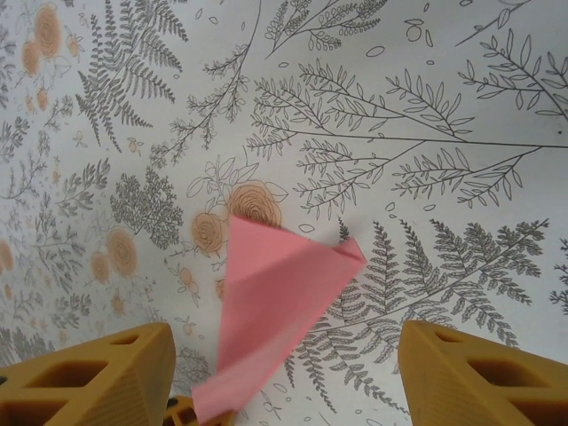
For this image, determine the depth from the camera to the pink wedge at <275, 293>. Maybe 0.201 m.
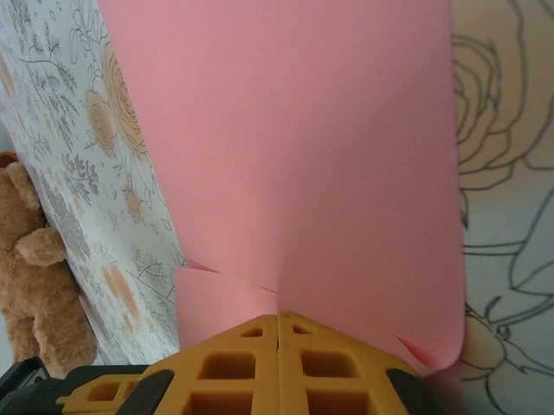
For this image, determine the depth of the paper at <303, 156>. Maybe 0.066 m.
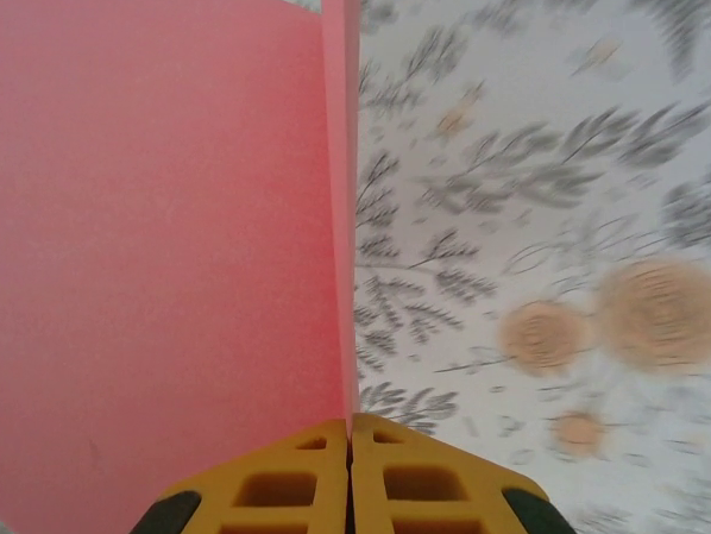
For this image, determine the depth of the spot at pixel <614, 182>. Maybe 0.182 m.
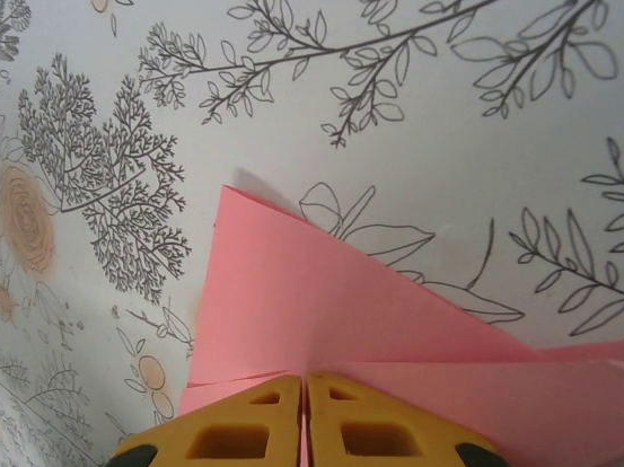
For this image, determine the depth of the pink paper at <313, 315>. Maybe 0.088 m.
